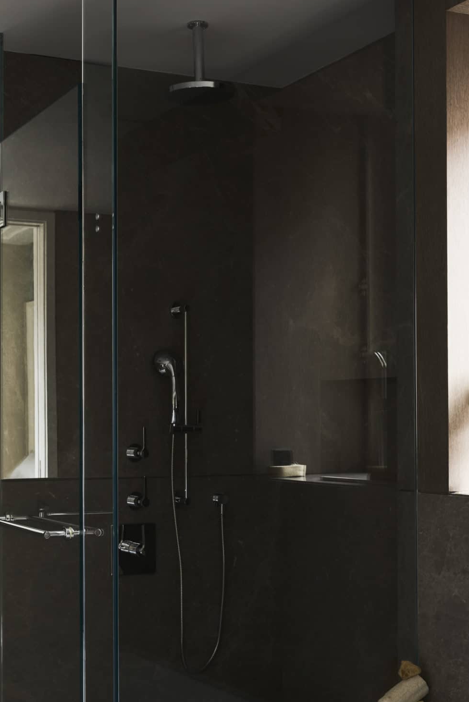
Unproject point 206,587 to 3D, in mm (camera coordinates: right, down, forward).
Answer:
(-69, 585, 2571)

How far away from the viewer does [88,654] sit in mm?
2589

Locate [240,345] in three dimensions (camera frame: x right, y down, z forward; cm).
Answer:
(2, -1, 264)

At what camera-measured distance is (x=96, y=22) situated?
2613mm

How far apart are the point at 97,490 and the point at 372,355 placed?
0.81 meters

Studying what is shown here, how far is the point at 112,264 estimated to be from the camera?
2.52 meters

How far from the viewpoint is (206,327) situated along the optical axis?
260cm

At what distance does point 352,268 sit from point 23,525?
3.96ft

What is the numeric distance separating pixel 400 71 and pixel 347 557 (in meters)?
1.30

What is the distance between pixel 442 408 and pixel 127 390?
2.77 ft

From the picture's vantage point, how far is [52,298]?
9.71 feet

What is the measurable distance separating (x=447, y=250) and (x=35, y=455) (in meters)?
1.27

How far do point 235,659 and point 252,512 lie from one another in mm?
374

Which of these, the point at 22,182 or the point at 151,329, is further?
the point at 22,182

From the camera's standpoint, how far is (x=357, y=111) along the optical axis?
2.85 meters

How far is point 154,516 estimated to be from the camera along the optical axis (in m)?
2.51

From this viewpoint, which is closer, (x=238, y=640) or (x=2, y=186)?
(x=238, y=640)

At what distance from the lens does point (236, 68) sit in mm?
2715

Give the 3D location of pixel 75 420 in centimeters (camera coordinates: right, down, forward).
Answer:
(-42, 18, 276)

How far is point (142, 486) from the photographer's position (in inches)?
98.3
